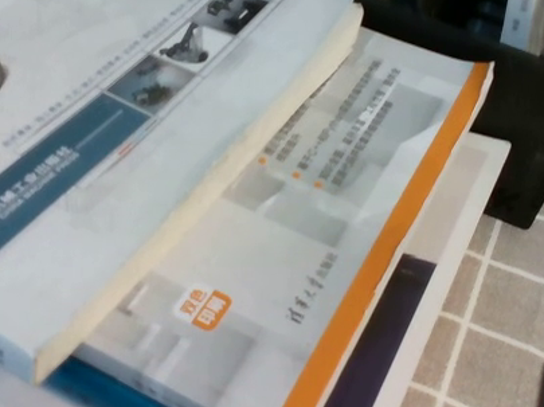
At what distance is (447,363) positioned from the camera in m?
0.339

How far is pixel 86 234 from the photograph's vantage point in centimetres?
24.3

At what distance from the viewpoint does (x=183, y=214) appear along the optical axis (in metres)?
0.258

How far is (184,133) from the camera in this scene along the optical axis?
10.76 inches

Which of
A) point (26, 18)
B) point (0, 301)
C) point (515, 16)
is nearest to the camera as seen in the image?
point (0, 301)

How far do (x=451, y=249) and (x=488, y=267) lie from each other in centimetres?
5.8

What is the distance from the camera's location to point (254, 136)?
11.14 inches

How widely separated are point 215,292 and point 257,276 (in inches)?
0.57

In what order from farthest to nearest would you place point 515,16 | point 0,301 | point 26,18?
1. point 515,16
2. point 26,18
3. point 0,301

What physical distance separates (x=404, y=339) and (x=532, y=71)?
12.6 centimetres

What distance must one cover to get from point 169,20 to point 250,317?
0.129 metres

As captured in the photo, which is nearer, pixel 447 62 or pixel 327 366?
pixel 327 366

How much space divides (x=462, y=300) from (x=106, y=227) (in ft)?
0.595

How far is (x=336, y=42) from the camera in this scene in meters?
0.315

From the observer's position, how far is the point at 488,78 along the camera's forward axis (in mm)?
333

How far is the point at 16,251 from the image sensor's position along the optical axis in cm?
23.6

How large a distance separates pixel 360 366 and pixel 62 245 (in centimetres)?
11.1

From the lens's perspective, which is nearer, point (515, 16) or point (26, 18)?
point (26, 18)

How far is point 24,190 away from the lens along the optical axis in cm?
25.1

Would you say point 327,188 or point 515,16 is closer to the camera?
point 327,188

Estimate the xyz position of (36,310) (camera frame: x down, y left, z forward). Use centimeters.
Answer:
(2.9, 6.4, 22.4)

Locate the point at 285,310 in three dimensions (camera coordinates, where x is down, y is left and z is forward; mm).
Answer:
(33, -4, 250)

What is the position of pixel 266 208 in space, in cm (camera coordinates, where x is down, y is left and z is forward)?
(0.2, 0.2, 27.7)
